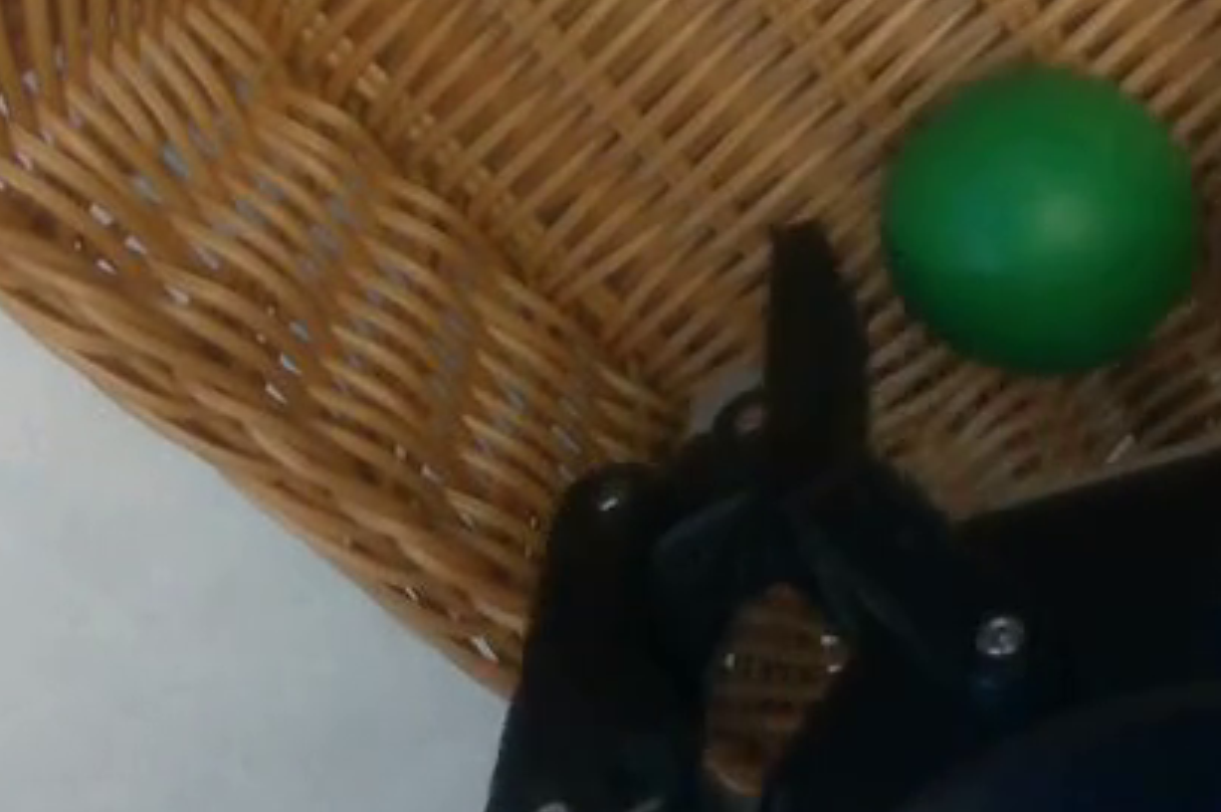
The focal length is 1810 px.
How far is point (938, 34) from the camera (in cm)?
26.4
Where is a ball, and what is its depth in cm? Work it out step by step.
Pixel: (1043, 213)
Endpoints: (882, 219), (1198, 219)
Size in pixels = 1198 - 882 = 316 px
Real size ≈ 4.2 cm
Distance = focal length * real size / size in pixels = 1810 * 4.2 / 316 = 24.1 cm
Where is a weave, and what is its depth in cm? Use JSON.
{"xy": [350, 58], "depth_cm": 26.5}
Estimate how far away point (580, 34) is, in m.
0.263
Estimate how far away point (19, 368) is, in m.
0.312
